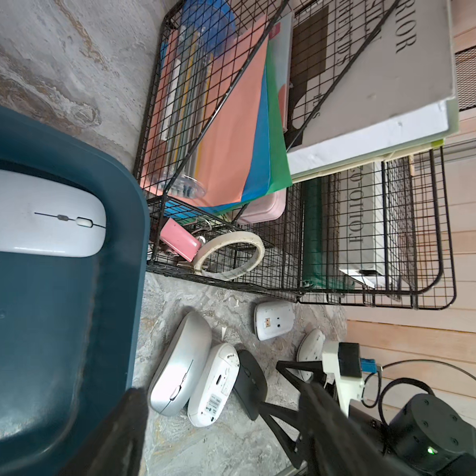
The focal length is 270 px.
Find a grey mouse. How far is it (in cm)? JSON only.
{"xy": [181, 367], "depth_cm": 30.0}
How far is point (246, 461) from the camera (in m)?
0.41
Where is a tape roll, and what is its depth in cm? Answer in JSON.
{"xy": [236, 237], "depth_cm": 29.7}
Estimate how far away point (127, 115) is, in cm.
29.5
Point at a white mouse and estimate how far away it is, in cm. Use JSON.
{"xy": [1, 210], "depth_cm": 19.0}
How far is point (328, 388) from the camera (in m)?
0.40
